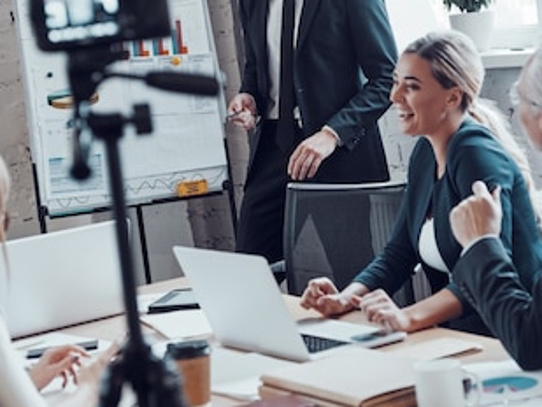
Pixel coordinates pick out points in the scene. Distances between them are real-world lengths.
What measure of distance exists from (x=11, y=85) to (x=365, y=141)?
1874mm

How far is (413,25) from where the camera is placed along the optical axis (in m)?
4.13

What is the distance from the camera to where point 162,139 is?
460 cm

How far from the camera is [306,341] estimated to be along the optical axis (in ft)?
8.35

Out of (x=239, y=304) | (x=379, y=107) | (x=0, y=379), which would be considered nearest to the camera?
(x=0, y=379)

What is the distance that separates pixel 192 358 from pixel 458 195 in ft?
3.14

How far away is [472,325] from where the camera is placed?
2.88 m

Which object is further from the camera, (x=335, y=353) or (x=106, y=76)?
(x=335, y=353)

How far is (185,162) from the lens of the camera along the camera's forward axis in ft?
15.2

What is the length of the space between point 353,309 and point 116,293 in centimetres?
56

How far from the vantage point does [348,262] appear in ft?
10.9

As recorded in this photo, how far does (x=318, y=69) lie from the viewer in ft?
12.7

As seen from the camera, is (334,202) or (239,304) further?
(334,202)

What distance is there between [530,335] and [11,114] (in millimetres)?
3505

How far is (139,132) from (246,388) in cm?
93

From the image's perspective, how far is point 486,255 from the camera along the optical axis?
229cm

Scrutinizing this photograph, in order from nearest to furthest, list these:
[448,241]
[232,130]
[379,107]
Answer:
[448,241], [379,107], [232,130]

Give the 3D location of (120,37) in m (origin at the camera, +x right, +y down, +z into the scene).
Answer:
(-0.16, -0.18, 1.45)

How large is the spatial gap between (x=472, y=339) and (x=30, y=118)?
8.43ft

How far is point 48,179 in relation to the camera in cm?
465

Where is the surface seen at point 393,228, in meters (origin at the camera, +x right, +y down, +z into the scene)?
(0.29, 0.06, 3.14)

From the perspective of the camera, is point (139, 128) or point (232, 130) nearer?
point (139, 128)

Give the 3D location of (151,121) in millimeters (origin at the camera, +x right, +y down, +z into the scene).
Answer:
(-125, -86, 1404)
